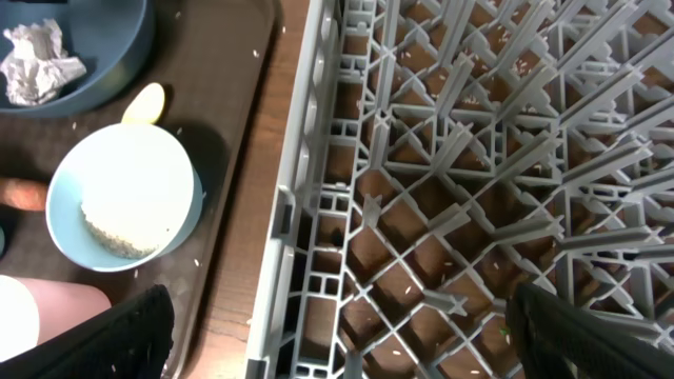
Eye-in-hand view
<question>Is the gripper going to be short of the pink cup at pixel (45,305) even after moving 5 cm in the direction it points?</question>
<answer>yes</answer>
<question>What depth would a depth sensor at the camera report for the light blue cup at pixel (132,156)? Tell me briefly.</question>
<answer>Roughly 29.6 cm from the viewpoint.</answer>
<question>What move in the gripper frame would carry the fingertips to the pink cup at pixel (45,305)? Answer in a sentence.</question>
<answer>In the gripper's own frame, the offset from the fingertips to the pink cup at pixel (45,305) is 18.8 cm to the left, 9.1 cm down and 9.6 cm forward.</answer>
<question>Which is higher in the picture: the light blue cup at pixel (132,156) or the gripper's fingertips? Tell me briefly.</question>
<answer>In the picture, the light blue cup at pixel (132,156) appears higher than the gripper's fingertips.</answer>
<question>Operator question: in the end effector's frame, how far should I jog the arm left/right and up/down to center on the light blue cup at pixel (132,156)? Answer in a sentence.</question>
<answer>Move 17.7 cm to the left and 2.7 cm down.</answer>
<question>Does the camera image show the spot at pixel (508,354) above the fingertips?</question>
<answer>No.</answer>
